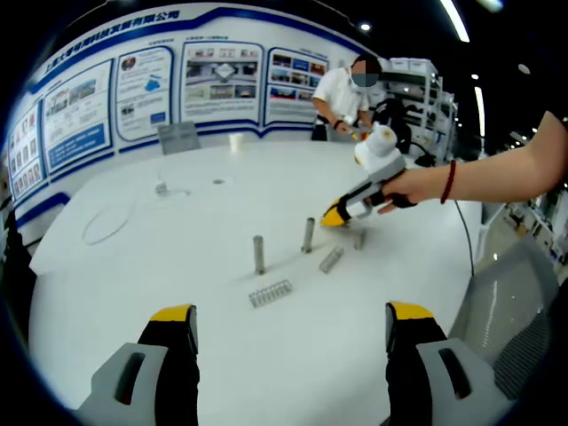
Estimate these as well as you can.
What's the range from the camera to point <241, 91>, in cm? 179cm
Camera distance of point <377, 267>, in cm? 26cm
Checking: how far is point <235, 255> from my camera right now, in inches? 11in
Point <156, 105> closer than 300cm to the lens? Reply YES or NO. YES
